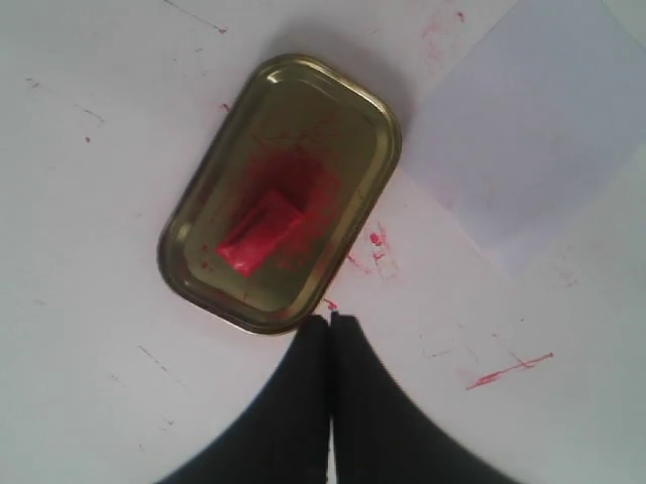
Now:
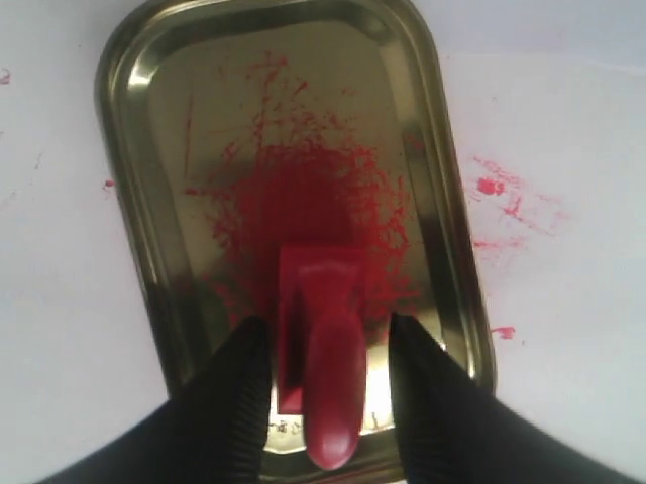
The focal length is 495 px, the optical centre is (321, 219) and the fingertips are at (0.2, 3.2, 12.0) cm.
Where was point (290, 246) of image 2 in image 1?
[276, 192]
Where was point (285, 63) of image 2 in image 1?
[334, 121]
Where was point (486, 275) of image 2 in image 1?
[343, 274]
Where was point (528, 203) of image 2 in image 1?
[385, 259]
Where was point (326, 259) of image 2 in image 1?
[286, 204]
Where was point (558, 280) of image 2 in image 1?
[371, 302]
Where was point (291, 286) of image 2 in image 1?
[264, 205]
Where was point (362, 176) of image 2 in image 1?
[327, 191]
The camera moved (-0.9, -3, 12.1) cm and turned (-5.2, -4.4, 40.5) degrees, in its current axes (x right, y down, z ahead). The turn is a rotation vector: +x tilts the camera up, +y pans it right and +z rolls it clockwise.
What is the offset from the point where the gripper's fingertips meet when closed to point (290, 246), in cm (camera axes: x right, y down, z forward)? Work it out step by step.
In image 1: (276, 192)
Lens distortion: small
Without the rotation = (276, 192) rotated by (5.2, 4.4, -40.5) degrees = (289, 173)
Shift in y = 173 - 246 = -73 px
Pixels from centre = 173 - 219 = -46 px
Depth = (focal length * move down - pixels from centre * move ahead) / shift = (495 * (-3) - (-46) * 12.1) / (-73) = (-1485 - (-556.6)) / (-73) = -928.4 / (-73) = 12.7 cm
Right of the camera = (x - centre x) * depth / focal length = (290 - 321) * 12.7 / 495 = -0.8 cm
Down from the camera = (y - centre y) * depth / focal length = (246 - 219) * 12.7 / 495 = 0.7 cm
Offset = (right, down, depth) - fingertips = (-0.8, 0.7, 12.7) - (0.2, 3.2, 12.0) = (-1.0, -2.5, 0.7) cm
Between the fingers? no
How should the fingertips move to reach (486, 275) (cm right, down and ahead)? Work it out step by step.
In image 1: (343, 274)
Lens distortion: small
Without the rotation = (343, 274) rotated by (5.2, 4.4, -40.5) degrees = (393, 192)
Shift in x = 393 - 486 = -93 px
Pixels from centre = 393 - 321 = 72 px
Depth = (focal length * move right - pixels from centre * move ahead) / shift = (495 * (-0.9) - 72 * 12.1) / (-93) = (-445.5 - 871.2) / (-93) = -1316.7 / (-93) = 14.2 cm
Right of the camera = (x - centre x) * depth / focal length = (486 - 321) * 14.2 / 495 = 4.7 cm
Down from the camera = (y - centre y) * depth / focal length = (275 - 219) * 14.2 / 495 = 1.6 cm
Offset = (right, down, depth) - fingertips = (4.7, 1.6, 14.2) - (0.2, 3.2, 12.0) = (4.5, -1.6, 2.2) cm
Between the fingers? no
